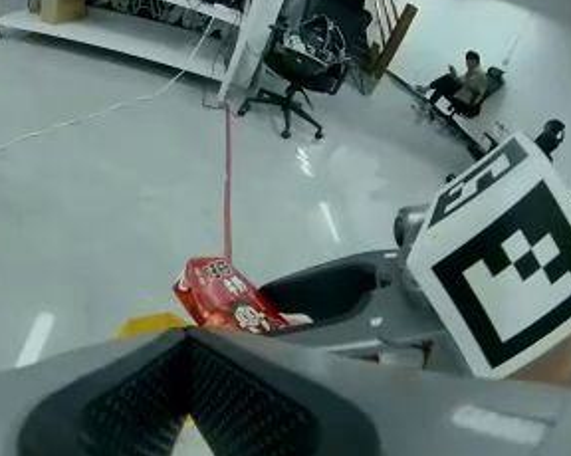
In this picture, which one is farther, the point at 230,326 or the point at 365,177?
the point at 365,177

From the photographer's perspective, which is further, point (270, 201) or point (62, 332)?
point (270, 201)

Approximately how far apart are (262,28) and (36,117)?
1855 mm

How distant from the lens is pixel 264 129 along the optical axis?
2.059m

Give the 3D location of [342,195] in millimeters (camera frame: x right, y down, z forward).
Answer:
(350, -197, 1922)

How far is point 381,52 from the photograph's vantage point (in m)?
4.629

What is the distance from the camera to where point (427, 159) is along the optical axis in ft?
11.129

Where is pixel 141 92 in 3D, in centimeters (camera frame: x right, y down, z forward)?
(-90.3, -89.9, 167.8)

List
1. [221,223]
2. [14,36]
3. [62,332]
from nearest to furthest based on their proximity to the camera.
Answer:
[62,332] → [221,223] → [14,36]

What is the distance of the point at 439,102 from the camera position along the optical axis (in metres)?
4.707

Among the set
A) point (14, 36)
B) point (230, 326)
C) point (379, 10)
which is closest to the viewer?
point (230, 326)

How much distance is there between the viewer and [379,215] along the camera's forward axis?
198.6 cm

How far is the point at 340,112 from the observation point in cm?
303.4

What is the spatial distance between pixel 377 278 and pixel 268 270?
101.7cm

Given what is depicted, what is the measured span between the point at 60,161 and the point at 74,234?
409 millimetres

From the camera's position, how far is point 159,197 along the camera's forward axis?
3.786 ft

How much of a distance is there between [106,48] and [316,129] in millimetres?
1945

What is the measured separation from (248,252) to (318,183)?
0.837 meters

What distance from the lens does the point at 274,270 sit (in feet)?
4.019

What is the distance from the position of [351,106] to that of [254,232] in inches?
103.70

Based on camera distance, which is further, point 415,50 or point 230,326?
point 415,50

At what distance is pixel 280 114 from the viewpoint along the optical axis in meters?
2.415

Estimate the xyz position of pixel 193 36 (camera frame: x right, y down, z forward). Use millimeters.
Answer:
(-729, -1710, 2263)
